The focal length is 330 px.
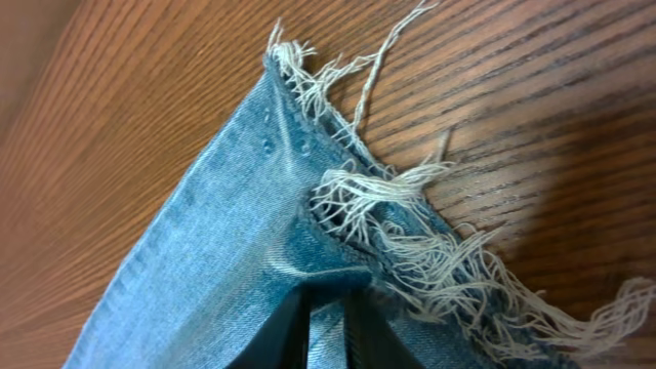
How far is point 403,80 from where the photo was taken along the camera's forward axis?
0.10 m

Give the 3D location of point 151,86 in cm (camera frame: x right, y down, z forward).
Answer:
(-8.7, -4.8, 16.6)

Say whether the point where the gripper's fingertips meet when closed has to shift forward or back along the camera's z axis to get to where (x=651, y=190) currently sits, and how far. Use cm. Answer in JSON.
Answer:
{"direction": "back", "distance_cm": 2.2}

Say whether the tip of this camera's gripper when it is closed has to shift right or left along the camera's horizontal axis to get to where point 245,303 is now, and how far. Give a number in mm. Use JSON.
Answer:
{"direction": "left", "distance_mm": 31}

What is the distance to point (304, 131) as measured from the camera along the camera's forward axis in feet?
0.35

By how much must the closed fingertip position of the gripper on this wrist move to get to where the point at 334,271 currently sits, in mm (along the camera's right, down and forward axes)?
(3, -7, 11)

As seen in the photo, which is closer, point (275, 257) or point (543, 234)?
point (543, 234)

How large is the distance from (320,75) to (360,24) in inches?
0.80

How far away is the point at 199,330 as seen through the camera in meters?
0.15

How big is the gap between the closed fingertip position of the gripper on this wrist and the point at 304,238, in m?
0.02

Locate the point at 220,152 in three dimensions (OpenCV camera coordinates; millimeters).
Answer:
(-41, -12, 131)

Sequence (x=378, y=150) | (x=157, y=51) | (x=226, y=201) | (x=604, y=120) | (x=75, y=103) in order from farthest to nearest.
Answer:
(x=75, y=103) > (x=157, y=51) > (x=226, y=201) > (x=378, y=150) > (x=604, y=120)

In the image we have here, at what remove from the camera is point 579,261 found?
0.08 meters

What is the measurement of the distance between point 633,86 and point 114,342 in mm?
260

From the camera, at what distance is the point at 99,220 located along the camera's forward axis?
20.7cm

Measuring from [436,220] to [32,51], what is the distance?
11.42 inches

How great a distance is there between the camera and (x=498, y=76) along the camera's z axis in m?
0.09

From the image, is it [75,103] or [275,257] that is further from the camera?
[75,103]

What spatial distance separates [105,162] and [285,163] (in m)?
0.14

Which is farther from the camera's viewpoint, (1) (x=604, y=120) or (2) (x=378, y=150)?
(2) (x=378, y=150)

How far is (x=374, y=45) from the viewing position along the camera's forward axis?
0.10 meters

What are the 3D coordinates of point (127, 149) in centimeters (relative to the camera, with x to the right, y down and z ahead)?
(-10.9, -1.9, 18.3)

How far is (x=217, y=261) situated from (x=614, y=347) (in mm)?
129

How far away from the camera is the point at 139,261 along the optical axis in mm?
174

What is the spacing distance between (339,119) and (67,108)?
8.25 inches

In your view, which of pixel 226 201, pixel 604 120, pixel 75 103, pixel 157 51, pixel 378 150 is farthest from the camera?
pixel 75 103

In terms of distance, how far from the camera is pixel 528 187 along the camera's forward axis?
0.09 metres
